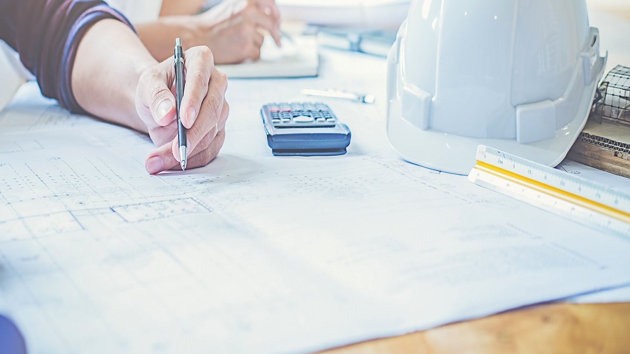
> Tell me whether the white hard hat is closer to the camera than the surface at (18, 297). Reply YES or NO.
NO.
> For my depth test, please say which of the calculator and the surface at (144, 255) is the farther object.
calculator
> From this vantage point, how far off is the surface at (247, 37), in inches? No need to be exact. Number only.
55
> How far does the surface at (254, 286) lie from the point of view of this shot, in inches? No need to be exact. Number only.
28
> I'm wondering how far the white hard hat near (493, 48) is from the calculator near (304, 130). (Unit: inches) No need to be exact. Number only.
8
